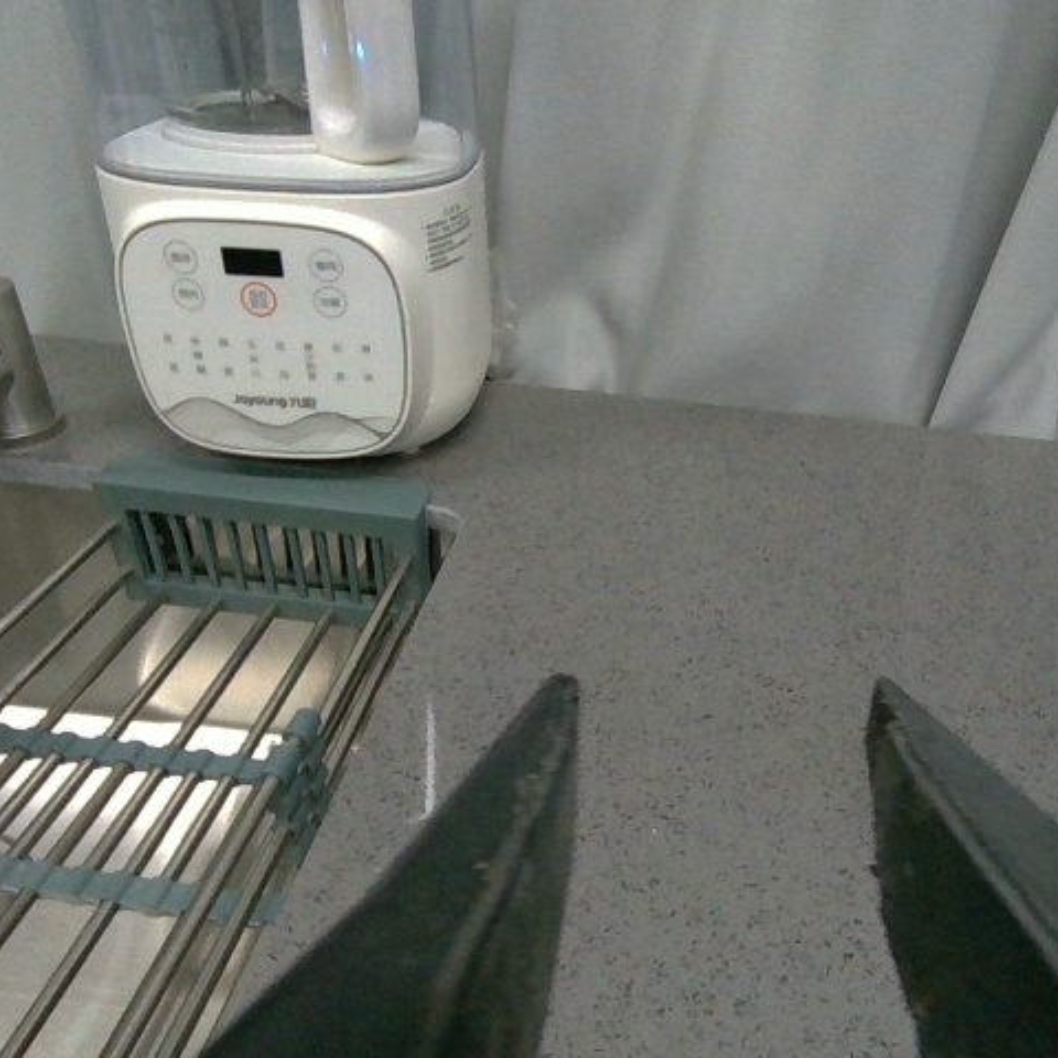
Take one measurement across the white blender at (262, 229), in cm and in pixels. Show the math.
True size ≈ 19.8 cm
Edge pixels: (111, 229), (486, 229)
Size in pixels = 486 - 111 = 375 px
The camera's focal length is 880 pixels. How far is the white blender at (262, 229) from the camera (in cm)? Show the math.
Distance = focal length × true size / size in pixels = 880 × 19.8 / 375 = 46.5 cm
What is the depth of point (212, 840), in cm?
40.4
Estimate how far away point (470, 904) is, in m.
0.065
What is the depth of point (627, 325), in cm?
66.3
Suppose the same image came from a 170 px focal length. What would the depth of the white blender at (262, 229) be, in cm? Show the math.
Distance = focal length × true size / size in pixels = 170 × 19.8 / 375 = 9.0 cm
